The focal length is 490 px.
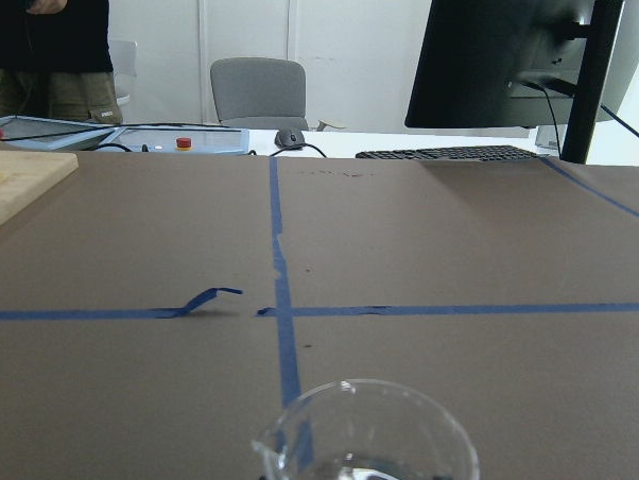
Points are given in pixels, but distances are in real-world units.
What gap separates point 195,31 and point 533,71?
6.380ft

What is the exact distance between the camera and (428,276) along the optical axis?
1.252 feet

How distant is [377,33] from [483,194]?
210.8 centimetres

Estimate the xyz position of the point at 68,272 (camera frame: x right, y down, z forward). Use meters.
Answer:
(-0.182, 0.023, 0.355)

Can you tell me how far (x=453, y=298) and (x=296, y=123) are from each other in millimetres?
1938

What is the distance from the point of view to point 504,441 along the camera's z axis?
0.23m

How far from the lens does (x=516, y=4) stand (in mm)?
718

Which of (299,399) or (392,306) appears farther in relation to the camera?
(392,306)

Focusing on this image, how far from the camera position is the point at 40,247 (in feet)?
1.27

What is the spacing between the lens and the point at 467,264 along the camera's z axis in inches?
15.97

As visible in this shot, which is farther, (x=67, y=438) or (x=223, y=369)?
(x=223, y=369)

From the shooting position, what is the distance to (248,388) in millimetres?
256

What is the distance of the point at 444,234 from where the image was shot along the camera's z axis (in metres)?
0.46

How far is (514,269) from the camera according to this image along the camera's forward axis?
40.5 centimetres

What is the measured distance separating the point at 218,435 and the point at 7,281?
8.32 inches

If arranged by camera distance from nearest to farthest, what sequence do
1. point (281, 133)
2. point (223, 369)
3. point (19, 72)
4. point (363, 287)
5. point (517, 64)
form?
point (223, 369), point (363, 287), point (517, 64), point (281, 133), point (19, 72)

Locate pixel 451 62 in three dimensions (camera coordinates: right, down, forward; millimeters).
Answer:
(195, -262, 721)

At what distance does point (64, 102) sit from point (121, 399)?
5.058 feet

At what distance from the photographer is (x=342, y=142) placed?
125.2cm

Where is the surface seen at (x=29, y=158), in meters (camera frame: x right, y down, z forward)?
(-0.321, -0.090, 0.541)

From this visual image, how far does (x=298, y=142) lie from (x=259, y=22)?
4.835 feet

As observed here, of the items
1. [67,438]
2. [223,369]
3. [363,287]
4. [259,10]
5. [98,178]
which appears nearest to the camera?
[67,438]

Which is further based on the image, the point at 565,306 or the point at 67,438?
the point at 565,306
